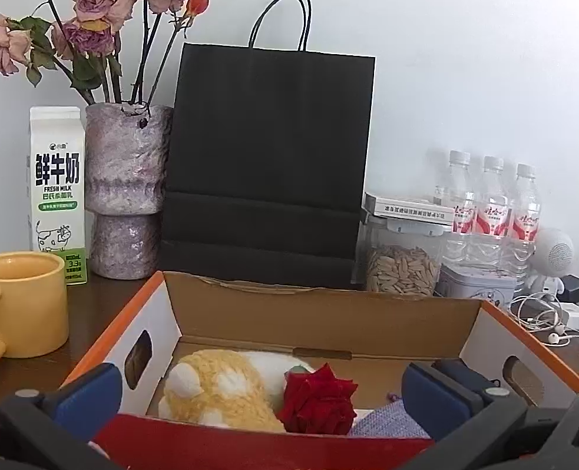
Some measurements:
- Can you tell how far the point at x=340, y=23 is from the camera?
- ~615mm.
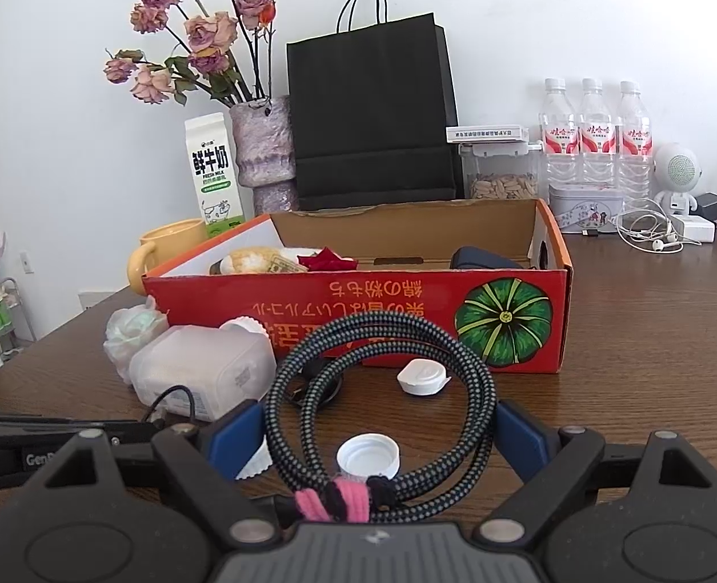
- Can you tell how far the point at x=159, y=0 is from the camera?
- ~484mm.
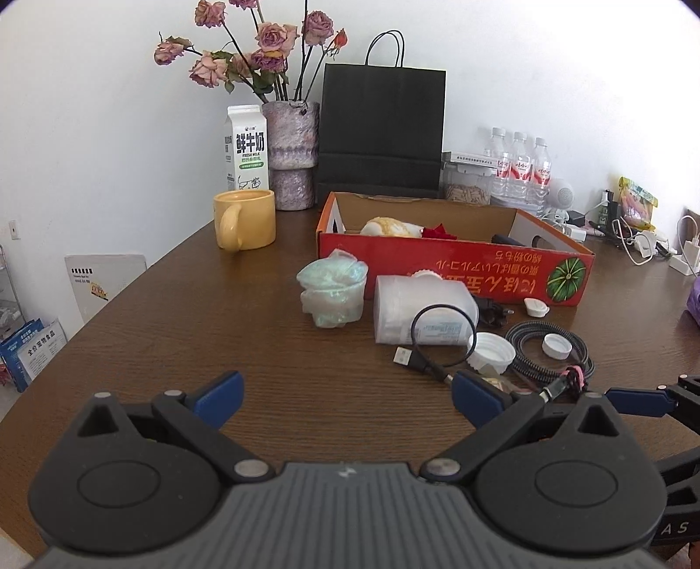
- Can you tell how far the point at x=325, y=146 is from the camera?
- ~625mm.
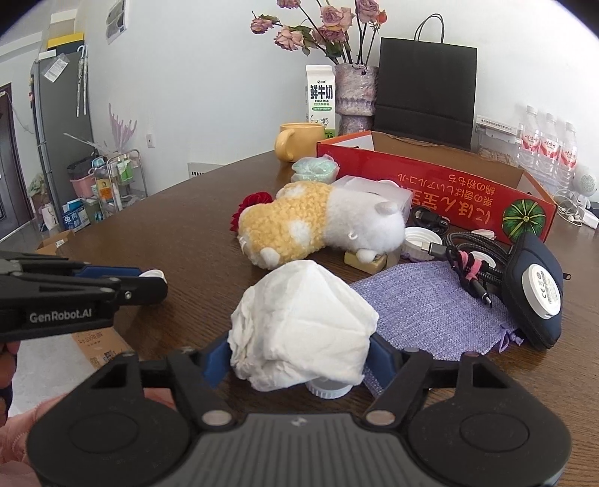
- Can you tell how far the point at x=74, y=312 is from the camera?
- ~93mm.
